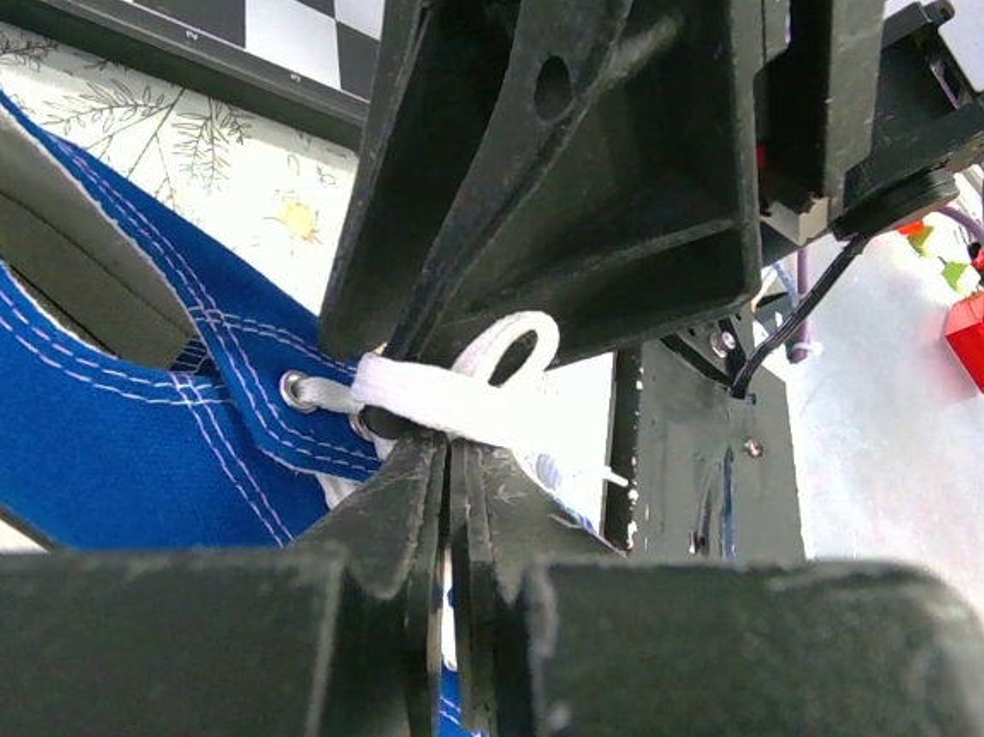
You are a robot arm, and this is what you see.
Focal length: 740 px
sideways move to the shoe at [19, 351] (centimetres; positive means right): -7.3
